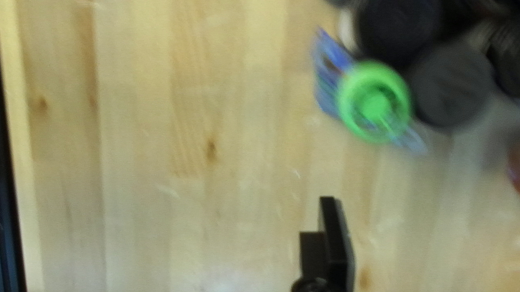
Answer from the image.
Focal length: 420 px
Is a finger opening of 8 cm wide enough for the lt-green cap at (373, 92)? yes
Without touching the camera, which way should the lt-green cap at (373, 92) be moved sideways so that it's centred horizontally in the frame? left
